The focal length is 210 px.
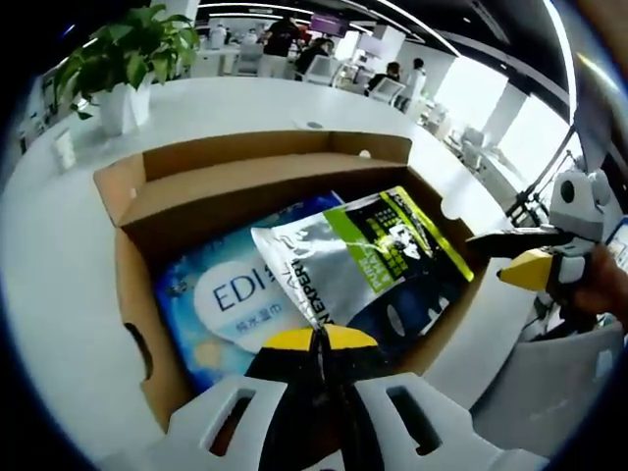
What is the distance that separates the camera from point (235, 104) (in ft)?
1.447

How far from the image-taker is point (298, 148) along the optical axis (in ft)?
0.980

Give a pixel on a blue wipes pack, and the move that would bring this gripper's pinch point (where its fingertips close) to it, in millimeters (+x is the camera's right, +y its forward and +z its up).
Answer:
[226,294], offset (-61, 1, 10)

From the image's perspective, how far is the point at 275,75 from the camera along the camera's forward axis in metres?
2.063

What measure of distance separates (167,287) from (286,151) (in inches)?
9.55

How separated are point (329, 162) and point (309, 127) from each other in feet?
0.909

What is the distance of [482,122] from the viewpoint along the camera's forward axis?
3.175 metres

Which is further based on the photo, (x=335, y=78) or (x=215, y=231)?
(x=335, y=78)

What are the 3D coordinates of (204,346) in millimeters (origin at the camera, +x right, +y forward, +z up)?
(-76, 106, -73)

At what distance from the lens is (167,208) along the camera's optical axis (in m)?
0.103

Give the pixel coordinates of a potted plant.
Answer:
(128, 59)

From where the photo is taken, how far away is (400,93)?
9.016 feet

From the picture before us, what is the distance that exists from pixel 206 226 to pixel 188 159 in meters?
0.146

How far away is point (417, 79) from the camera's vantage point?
8.152 feet

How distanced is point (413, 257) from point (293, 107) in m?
0.536

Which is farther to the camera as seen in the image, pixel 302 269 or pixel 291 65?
pixel 291 65

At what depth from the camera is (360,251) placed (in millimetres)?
149

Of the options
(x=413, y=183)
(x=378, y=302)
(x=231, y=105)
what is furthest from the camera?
(x=231, y=105)

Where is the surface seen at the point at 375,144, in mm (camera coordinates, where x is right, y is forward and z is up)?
(77, 269, 127)

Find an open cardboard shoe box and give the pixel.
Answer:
[132, 294]

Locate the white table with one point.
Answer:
(59,255)
